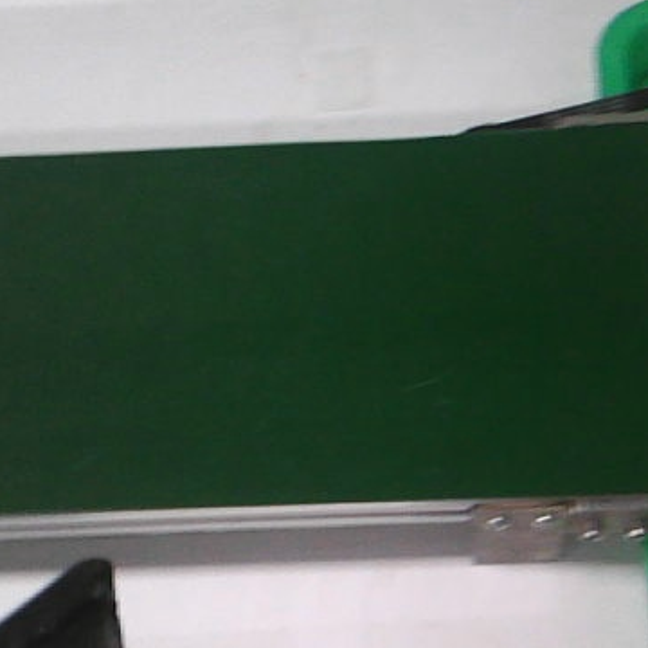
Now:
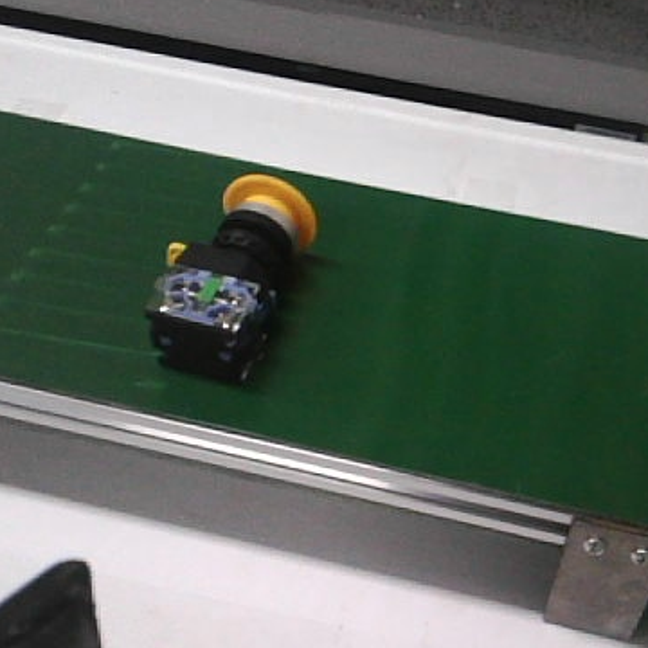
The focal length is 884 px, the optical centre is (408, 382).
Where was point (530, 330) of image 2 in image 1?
[394, 288]
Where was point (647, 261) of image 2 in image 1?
[509, 163]
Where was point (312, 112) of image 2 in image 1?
[128, 8]
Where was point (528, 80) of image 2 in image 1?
out of view
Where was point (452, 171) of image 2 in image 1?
[299, 47]
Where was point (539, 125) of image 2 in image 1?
out of view
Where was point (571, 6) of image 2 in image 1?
out of view
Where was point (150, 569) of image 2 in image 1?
hidden
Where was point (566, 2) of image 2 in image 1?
out of view
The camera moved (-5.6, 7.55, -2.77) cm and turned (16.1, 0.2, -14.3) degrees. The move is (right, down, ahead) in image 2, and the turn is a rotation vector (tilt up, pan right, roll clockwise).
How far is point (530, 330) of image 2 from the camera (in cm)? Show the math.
In image 1: (394, 288)
Lens distortion: small
Without the rotation = (394, 288) rotated by (-16.1, -0.2, 14.3) degrees = (383, 535)
Shift in y = 535 − 330 = 205 px
Pixels from centre = 535 − 382 = 153 px
Depth = (focal length × move down − pixels from centre × move ahead) ÷ shift = (884 × 7.55 − 153 × (-2.77)) ÷ 205 = (6674.2 − (-423.81)) ÷ 205 = 7098.01 ÷ 205 = 34.6 cm
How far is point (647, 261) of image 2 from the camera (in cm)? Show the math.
In image 1: (509, 163)
Lens distortion: small
Without the rotation = (509, 163) rotated by (-16.1, -0.2, 14.3) degrees = (523, 444)
Shift in y = 444 − 261 = 183 px
Pixels from centre = 444 − 382 = 62 px
Depth = (focal length × move down − pixels from centre × move ahead) ÷ shift = (884 × 7.55 − 62 × (-2.77)) ÷ 183 = (6674.2 − (-171.74)) ÷ 183 = 6845.94 ÷ 183 = 37.4 cm
